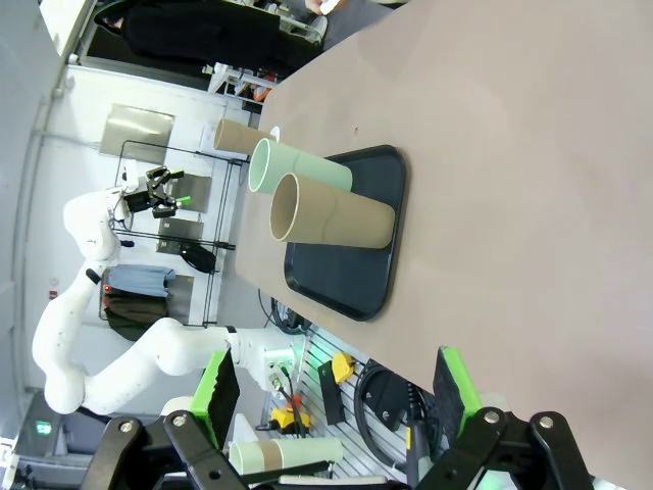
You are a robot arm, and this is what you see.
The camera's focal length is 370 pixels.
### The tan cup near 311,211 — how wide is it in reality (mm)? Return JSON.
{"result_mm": 71}

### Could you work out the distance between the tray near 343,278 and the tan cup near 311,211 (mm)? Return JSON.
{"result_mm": 205}

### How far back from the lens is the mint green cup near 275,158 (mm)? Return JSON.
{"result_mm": 527}

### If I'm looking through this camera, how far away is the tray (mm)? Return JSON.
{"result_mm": 605}

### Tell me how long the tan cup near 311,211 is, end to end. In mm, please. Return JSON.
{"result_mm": 168}

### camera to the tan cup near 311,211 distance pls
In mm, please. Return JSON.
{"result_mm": 425}

